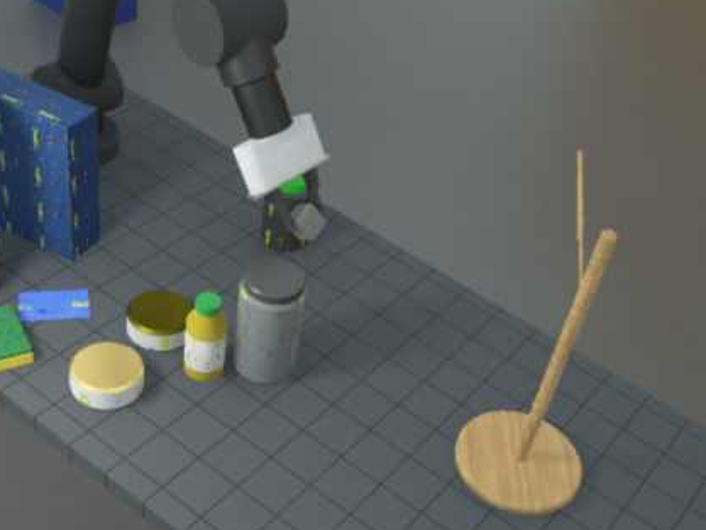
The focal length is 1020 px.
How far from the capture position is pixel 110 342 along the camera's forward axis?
1237 millimetres

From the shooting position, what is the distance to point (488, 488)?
117.6 cm

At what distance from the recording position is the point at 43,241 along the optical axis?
1396 millimetres

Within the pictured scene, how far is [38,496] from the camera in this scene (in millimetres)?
2206

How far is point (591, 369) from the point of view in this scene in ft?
4.528

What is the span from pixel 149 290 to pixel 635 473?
26.38 inches

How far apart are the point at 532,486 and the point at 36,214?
2.411 ft

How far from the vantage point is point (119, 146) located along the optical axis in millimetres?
1598

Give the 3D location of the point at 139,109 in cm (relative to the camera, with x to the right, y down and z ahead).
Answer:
(-35.1, -25.5, 170.4)

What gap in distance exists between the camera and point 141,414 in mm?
1203

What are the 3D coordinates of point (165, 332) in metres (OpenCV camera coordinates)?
(-0.233, 0.084, 1.266)

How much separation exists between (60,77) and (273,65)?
1.400 ft

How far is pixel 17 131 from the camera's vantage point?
1.301m

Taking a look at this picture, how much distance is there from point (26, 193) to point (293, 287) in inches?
16.29

